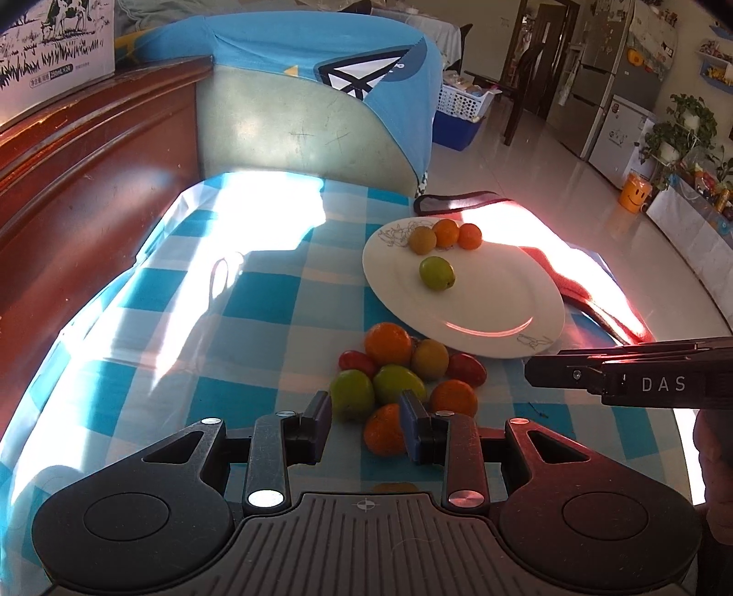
Input: I want the depth gap: how far behind the spot at column 247, row 358 is the spot at column 282, row 109?
A) 85 mm
B) 137 mm
C) 53 mm
Output: B
Input: Kindly provide the distance between the spot at column 489, row 347 and the spot at column 239, row 168.
A) 252 mm
B) 616 mm
C) 394 mm
Output: C
Input: Let me check the distance from the spot at column 254, row 152 to the spot at column 247, row 358.
A) 1448 mm
B) 676 mm
C) 315 mm
D) 147 mm
Output: C
Input: What distance is there between the spot at column 291, row 366 and the spot at column 228, row 285?
A) 146 mm
B) 211 mm
C) 101 mm
Output: C
Input: Check whether the distance from the camera to the spot at column 228, row 285 is below 120 mm.
A) No
B) Yes
Output: A
